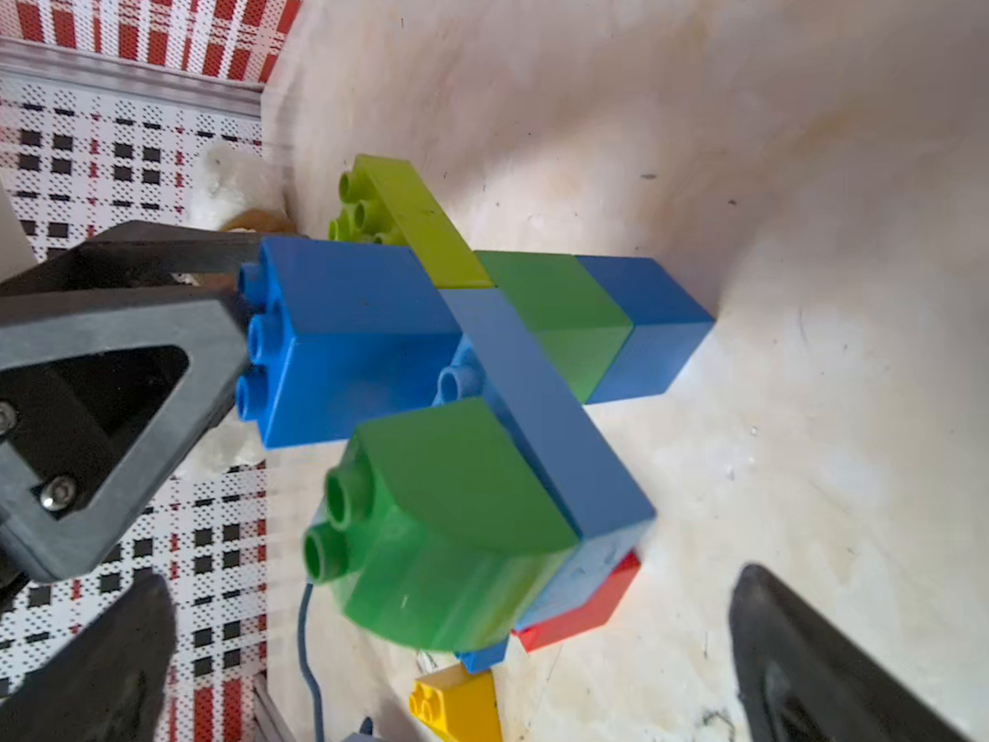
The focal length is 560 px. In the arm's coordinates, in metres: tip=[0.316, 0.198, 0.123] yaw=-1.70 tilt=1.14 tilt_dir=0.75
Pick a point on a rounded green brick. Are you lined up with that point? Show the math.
Rounded green brick: at (439, 520)
Spot straight below the gripper: (443, 611)
Error right in the image ≈ 0.009 m
Error up in the image ≈ 0.015 m
Image right, in the arm's axes = (cos(yaw), sin(yaw)) = (cos(-1.70), sin(-1.70)) = (-0.129, -0.992)
Image up, in the arm's axes = (-sin(yaw), cos(yaw)) = (0.992, -0.129)
Move = error right × image right + error up × image up = 0.009 × (-0.129, -0.992) + 0.015 × (0.992, -0.129) = (0.014, -0.011) m
Goal = tip + move = (0.316, 0.198) + (0.014, -0.011) = (0.330, 0.187) m
Length of the move = √(0.014² + (-0.011)²) = 0.018 m
Lined up (within 0.02 m)? 0.018 < 0.02, so yes
